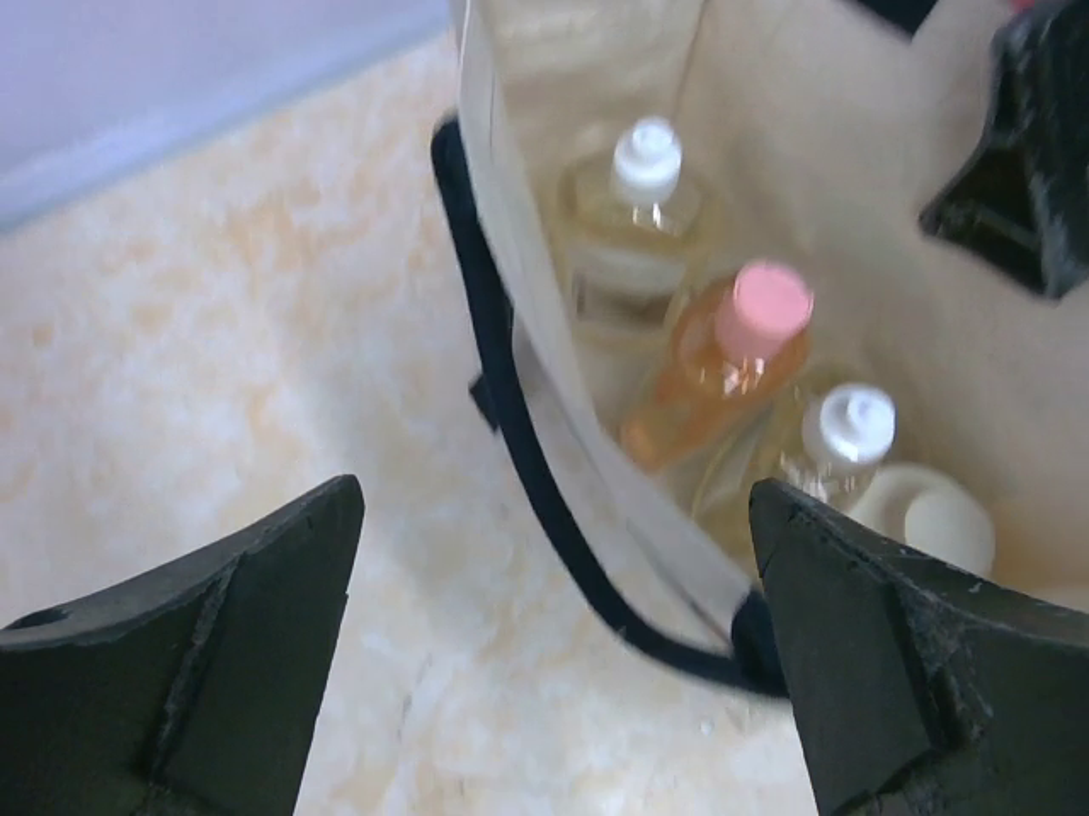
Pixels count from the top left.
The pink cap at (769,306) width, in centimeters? 3.0 cm
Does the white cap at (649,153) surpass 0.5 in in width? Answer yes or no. yes
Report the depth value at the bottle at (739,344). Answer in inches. 10.6 in
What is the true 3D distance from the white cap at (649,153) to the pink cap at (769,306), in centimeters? 8.9 cm
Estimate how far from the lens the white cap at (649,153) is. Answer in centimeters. 28.6 cm
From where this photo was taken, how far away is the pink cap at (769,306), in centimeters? 25.0 cm
